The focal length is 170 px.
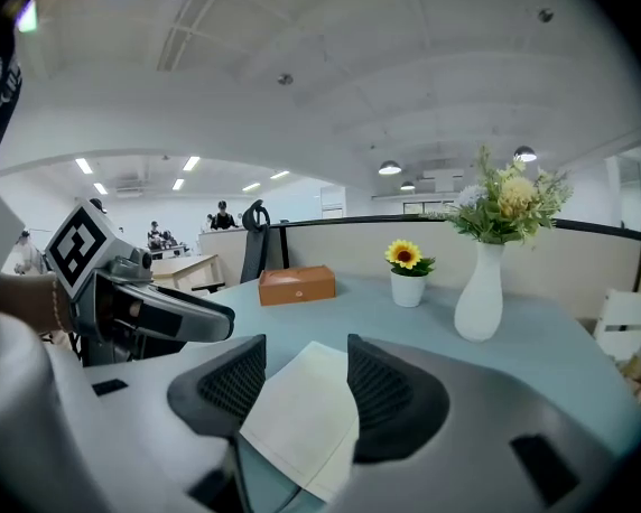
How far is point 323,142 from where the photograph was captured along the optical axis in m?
3.393

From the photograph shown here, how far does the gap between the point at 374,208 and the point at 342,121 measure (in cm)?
333.7

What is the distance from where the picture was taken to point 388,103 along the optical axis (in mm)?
2657

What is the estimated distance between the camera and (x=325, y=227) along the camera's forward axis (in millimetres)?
810

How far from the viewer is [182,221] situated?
424.2cm

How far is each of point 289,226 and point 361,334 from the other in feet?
2.418

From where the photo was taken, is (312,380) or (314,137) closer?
(312,380)

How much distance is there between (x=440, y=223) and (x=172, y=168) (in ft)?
18.209

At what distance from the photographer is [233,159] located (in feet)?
7.278

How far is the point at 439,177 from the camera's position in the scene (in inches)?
188.09

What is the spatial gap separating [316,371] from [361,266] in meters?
0.542

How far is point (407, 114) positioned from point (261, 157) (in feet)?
10.873

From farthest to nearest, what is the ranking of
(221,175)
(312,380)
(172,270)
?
(221,175), (172,270), (312,380)

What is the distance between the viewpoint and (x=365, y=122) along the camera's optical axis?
3223 mm

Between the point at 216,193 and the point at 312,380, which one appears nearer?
the point at 312,380

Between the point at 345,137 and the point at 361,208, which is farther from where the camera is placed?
the point at 361,208

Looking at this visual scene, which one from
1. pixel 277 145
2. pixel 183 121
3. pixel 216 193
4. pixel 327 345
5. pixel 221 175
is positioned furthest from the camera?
pixel 216 193

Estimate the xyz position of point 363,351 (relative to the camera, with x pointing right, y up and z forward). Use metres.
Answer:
(0.022, -0.046, 0.076)

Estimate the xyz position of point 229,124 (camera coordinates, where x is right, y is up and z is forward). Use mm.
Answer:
(-1322, 1970, 1909)

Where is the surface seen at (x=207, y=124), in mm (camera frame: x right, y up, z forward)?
(-1537, 1853, 1691)

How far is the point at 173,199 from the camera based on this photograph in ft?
13.216

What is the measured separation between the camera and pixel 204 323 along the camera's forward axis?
117mm

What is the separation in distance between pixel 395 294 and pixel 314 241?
501 millimetres
